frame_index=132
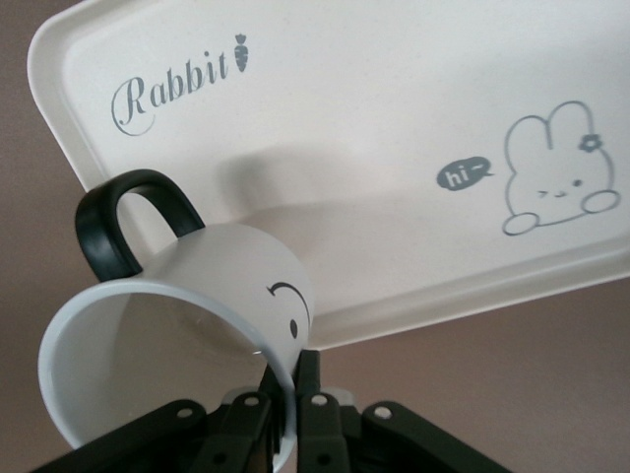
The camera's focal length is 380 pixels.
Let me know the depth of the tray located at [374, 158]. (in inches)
8.0
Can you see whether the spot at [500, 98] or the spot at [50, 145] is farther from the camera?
spot at [50, 145]
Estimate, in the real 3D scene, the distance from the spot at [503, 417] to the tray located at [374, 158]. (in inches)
7.9
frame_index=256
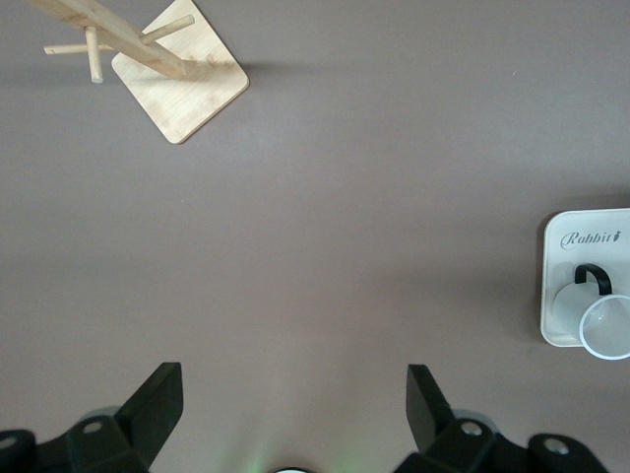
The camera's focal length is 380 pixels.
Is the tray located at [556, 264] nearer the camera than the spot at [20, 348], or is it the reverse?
tray located at [556, 264]
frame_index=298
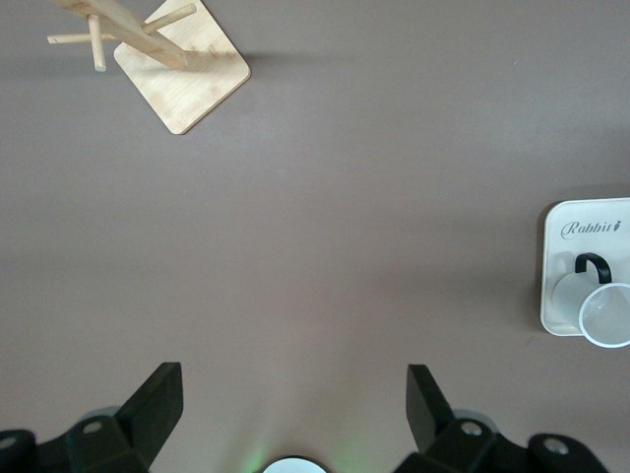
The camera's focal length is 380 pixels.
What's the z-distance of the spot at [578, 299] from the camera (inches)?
21.3
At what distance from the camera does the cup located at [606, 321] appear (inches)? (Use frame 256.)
22.7
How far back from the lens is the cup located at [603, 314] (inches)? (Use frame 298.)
22.8
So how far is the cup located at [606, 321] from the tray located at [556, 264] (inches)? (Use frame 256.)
4.2
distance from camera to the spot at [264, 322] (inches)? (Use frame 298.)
25.9
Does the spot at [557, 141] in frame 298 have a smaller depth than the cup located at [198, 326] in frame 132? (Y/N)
N
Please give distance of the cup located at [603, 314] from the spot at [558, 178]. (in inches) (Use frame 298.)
8.6
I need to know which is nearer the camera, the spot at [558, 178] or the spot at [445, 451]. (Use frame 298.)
spot at [445, 451]
